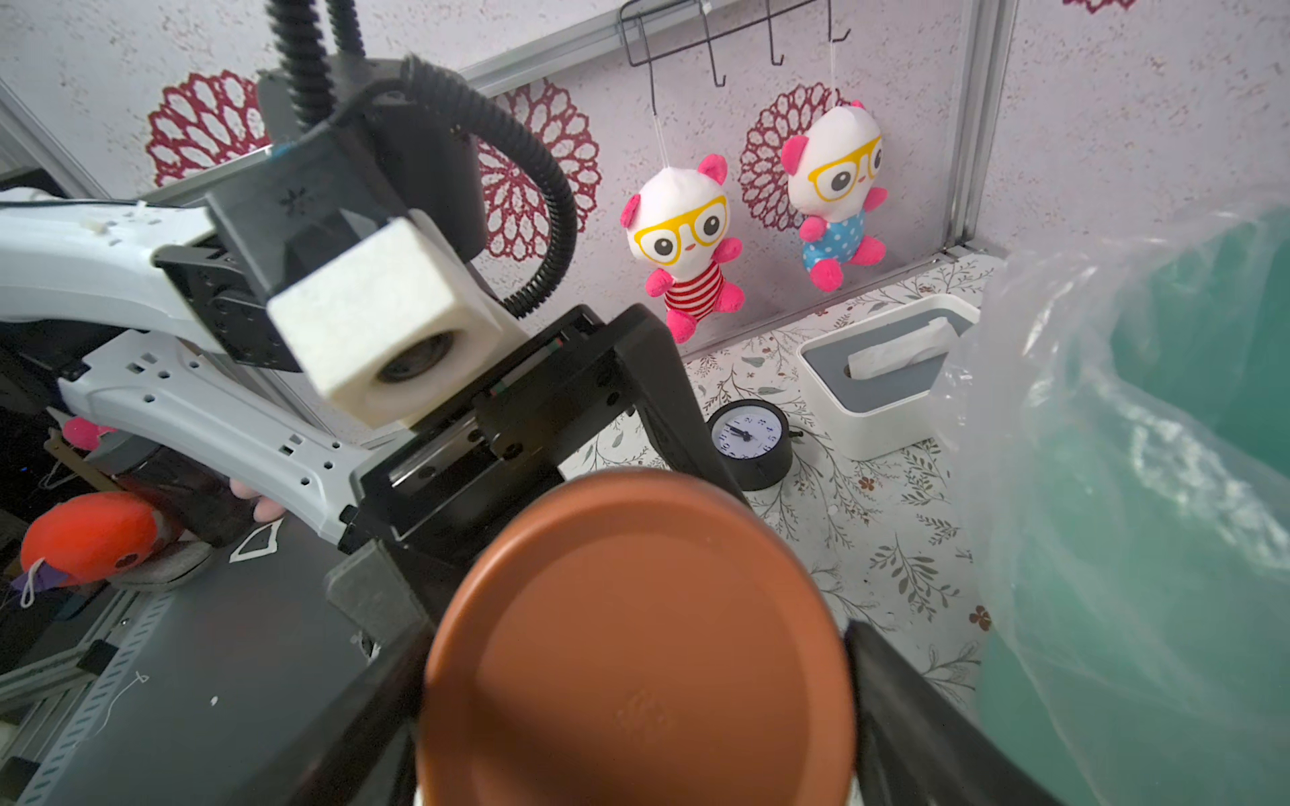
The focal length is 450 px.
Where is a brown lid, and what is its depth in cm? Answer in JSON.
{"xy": [638, 667], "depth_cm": 8.3}
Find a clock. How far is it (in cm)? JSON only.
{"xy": [750, 432], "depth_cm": 46.6}
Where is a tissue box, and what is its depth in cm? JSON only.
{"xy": [871, 415], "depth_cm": 41.2}
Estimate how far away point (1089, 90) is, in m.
0.482
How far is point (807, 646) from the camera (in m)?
0.082
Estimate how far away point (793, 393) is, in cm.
53.8
